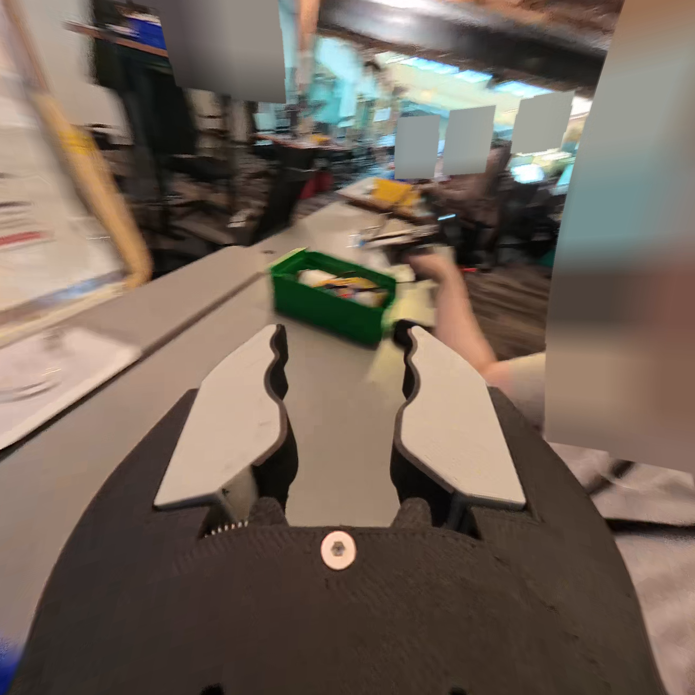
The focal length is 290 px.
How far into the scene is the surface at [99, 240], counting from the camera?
0.39 m
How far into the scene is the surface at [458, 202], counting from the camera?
1.97 m
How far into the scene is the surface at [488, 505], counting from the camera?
0.06 m
